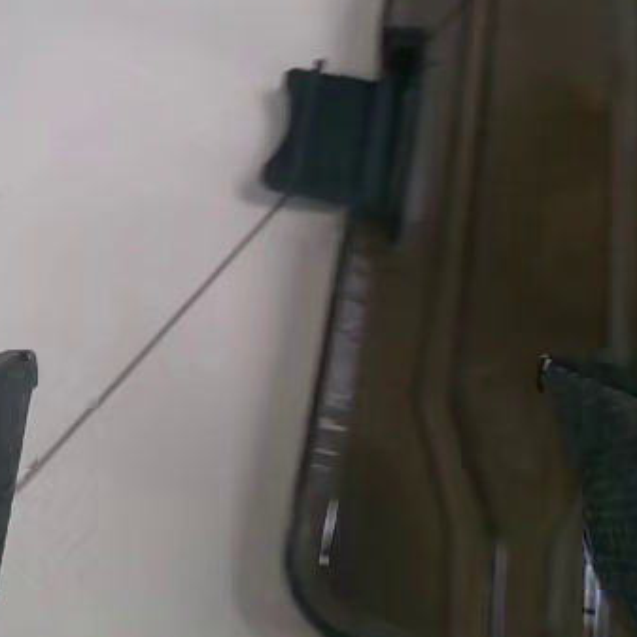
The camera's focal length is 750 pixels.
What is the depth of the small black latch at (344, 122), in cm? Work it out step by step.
Physical size ~ 2.9 cm
Edges: (290, 113), (413, 134)
Size in pixels = sqrt((413 - 290)**2 + (134 - 113)**2) = 125 px
Depth = focal length * physical size / size in pixels = 750 * 2.9 / 125 = 17.4 cm
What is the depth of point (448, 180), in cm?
16.1
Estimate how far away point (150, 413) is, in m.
0.156
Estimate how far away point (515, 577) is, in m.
0.127
